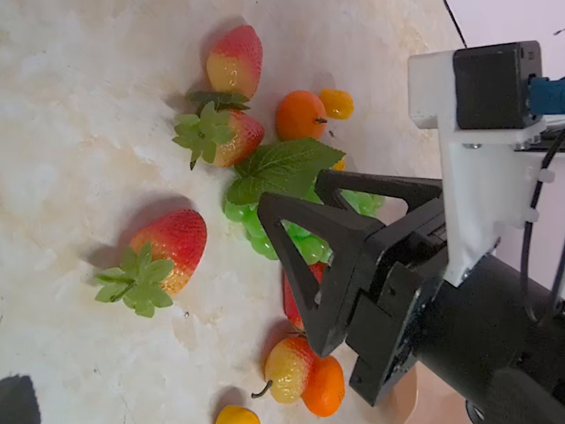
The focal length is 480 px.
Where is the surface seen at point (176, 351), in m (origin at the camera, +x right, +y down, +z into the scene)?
(-0.067, 0.079, 0.313)

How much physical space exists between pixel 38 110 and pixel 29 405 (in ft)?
0.53

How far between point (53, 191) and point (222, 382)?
0.588ft

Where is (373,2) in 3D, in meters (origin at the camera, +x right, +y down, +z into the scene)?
(0.096, -0.208, 0.486)

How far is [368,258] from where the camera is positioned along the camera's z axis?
0.673 feet

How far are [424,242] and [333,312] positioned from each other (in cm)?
4.9

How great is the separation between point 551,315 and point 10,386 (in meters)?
0.19

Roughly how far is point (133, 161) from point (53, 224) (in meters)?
0.06

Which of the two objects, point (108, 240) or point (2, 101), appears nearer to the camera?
point (2, 101)

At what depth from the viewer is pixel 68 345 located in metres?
0.25

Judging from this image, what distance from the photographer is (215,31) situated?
12.22 inches

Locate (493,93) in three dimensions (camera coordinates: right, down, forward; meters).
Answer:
(0.079, -0.043, 0.181)

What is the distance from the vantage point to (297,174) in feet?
1.00

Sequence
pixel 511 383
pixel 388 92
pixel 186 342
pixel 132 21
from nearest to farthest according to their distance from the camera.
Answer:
1. pixel 511 383
2. pixel 132 21
3. pixel 186 342
4. pixel 388 92

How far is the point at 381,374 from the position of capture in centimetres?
21.1

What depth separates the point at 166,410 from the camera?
12.25 inches

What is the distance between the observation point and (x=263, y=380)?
1.268ft

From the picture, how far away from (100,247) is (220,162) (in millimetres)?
83

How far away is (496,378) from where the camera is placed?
100 millimetres

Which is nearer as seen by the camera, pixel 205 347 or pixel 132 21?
pixel 132 21

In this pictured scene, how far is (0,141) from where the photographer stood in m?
0.21

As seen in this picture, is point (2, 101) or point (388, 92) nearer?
point (2, 101)

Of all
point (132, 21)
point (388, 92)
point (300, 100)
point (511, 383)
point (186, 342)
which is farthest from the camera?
point (388, 92)
